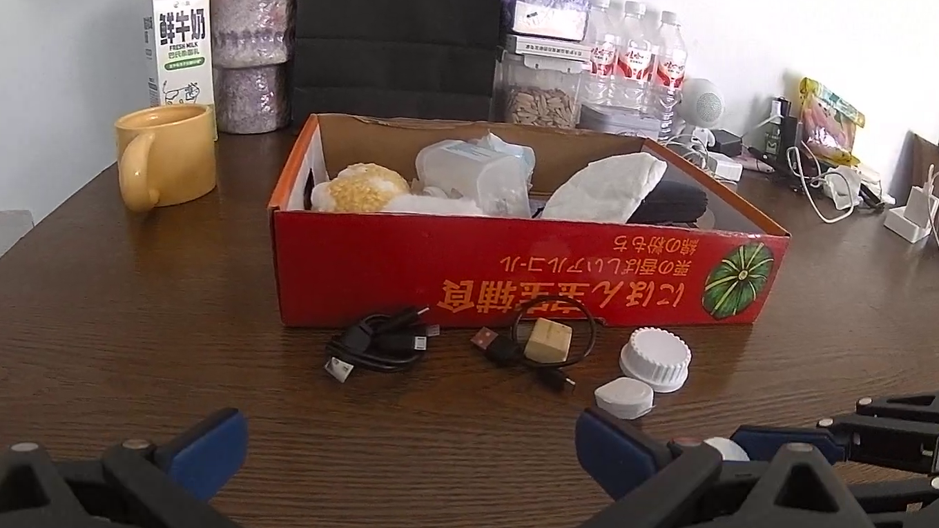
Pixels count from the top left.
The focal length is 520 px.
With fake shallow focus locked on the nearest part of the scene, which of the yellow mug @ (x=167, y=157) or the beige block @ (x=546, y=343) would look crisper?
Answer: The beige block.
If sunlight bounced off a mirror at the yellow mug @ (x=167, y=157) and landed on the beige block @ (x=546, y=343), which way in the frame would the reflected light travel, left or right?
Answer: Right.
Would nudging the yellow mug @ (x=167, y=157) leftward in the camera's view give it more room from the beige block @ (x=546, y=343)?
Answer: Yes.
